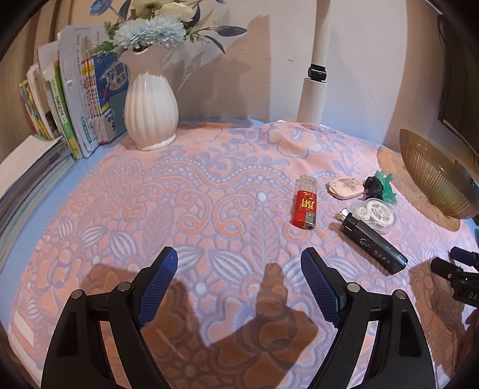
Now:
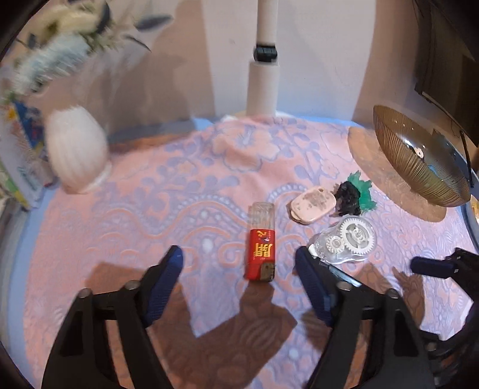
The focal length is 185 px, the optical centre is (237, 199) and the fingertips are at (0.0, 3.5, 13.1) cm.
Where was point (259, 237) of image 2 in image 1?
[305, 195]
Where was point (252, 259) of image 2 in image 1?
[298, 208]
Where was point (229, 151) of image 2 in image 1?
[282, 141]
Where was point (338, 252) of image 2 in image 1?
[365, 219]
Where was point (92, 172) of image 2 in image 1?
[162, 134]
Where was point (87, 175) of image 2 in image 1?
[157, 135]
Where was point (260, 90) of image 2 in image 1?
[310, 101]
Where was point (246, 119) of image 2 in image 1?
[296, 124]
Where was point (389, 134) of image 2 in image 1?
[412, 150]
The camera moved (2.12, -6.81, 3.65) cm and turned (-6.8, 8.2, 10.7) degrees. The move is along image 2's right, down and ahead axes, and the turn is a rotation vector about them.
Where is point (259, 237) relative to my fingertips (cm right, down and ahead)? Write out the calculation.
Same point in image 1: (305, 195)
Lens distortion: small
Without the rotation = (305, 195) rotated by (6.8, -8.2, -10.7) degrees = (273, 164)
Disparity in y = 164 − 237 = -73 px
Pixels from centre = 164 − 199 = -35 px
Depth = (focal length × move down − pixels from centre × move ahead) / disparity = (185 × (-6.81) − (-35) × 3.65) / (-73) = (-1259.85 − (-127.75)) / (-73) = -1132.1 / (-73) = 15.5 cm
Right of the camera = (x − centre x) × depth / focal length = (259 − 237) × 15.5 / 185 = 1.8 cm
Down from the camera = (y − centre y) × depth / focal length = (237 − 199) × 15.5 / 185 = 3.2 cm
Offset = (right, down, depth) − fingertips = (1.8, 3.2, 15.5) − (0.0, 3.5, 13.1) = (1.8, -0.3, 2.4) cm
Between the fingers? no
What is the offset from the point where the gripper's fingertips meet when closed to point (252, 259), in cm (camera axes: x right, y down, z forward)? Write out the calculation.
Same point in image 1: (298, 208)
Lens distortion: small
Without the rotation = (298, 208) rotated by (6.8, -8.2, -10.7) degrees = (269, 177)
Disparity in y = 177 − 259 = -82 px
Pixels from centre = 177 − 199 = -22 px
Depth = (focal length × move down − pixels from centre × move ahead) / disparity = (185 × (-6.81) − (-22) × 3.65) / (-82) = (-1259.85 − (-80.3)) / (-82) = -1179.55 / (-82) = 14.4 cm
Right of the camera ≈ 1.2 cm
Down from the camera ≈ 4.9 cm
Offset = (right, down, depth) − fingertips = (1.2, 4.9, 14.4) − (0.0, 3.5, 13.1) = (1.2, 1.4, 1.3) cm
Between the fingers? maybe
